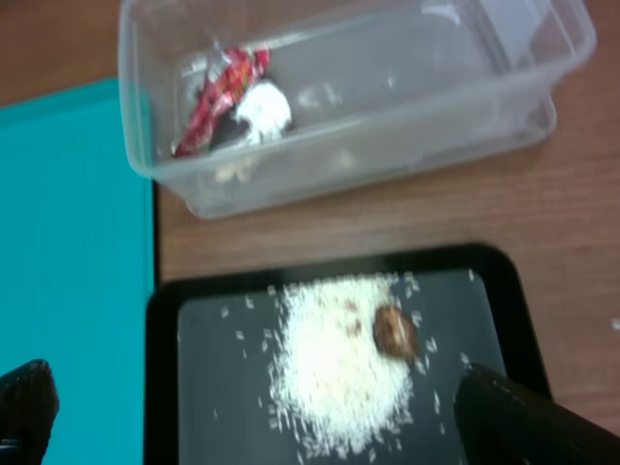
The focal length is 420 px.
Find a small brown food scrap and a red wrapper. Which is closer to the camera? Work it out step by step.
Small brown food scrap: pixel (395, 331), depth ~ 29.6 cm
Red wrapper: pixel (226, 85), depth ~ 39.1 cm
Compare the depths: 29.6 < 39.1
Answer: small brown food scrap
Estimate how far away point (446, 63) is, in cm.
38.2
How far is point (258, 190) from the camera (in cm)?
36.6
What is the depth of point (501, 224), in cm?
33.0
